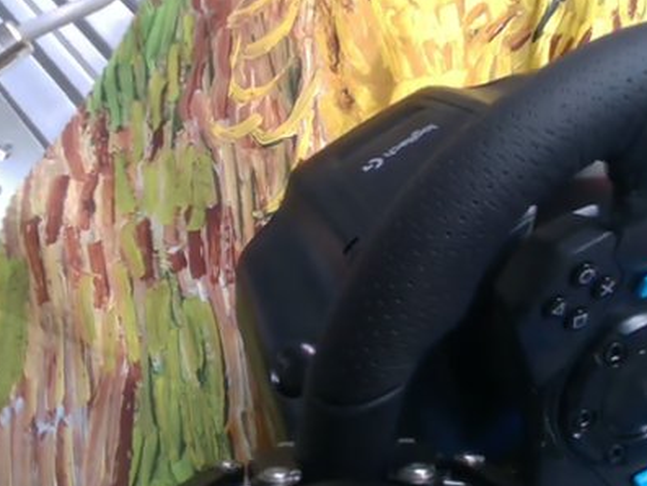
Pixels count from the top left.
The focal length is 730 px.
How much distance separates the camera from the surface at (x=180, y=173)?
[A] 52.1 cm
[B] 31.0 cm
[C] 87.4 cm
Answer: [A] 52.1 cm
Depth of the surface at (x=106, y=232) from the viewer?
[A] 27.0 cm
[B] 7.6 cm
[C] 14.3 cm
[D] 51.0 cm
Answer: [D] 51.0 cm
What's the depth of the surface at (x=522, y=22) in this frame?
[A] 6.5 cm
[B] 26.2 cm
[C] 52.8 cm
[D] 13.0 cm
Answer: [C] 52.8 cm
